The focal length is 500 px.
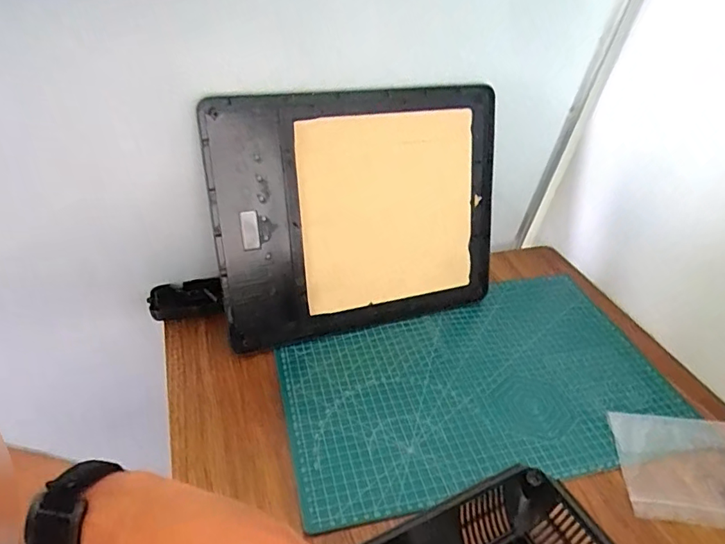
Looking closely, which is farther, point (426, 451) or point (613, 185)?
point (613, 185)

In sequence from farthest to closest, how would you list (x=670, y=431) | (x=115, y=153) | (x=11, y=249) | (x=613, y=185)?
(x=613, y=185), (x=11, y=249), (x=670, y=431), (x=115, y=153)

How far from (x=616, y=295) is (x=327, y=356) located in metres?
0.437

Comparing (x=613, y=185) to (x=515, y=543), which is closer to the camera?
(x=515, y=543)

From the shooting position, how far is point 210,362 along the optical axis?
57.7 centimetres

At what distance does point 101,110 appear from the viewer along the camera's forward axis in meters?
0.352

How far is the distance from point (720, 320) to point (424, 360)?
36.8 centimetres

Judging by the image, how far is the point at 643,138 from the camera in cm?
68.8

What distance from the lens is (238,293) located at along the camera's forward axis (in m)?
0.578

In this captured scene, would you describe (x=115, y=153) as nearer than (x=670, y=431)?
Yes

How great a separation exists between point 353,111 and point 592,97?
0.354m

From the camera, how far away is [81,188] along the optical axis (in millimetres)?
496

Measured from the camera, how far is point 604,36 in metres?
0.634

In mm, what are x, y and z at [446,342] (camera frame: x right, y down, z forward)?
(105, 88, 629)

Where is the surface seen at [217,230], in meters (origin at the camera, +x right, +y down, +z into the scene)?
(-0.159, -0.045, 0.553)

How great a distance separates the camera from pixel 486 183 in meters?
0.647

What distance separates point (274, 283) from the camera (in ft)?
1.920

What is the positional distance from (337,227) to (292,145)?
107 millimetres

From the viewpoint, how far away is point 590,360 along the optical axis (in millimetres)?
621

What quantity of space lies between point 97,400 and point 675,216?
33.54 inches

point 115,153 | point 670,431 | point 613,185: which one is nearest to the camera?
point 115,153

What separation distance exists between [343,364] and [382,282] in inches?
4.67

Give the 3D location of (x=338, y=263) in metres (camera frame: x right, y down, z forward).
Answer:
(-0.029, -0.010, 0.608)
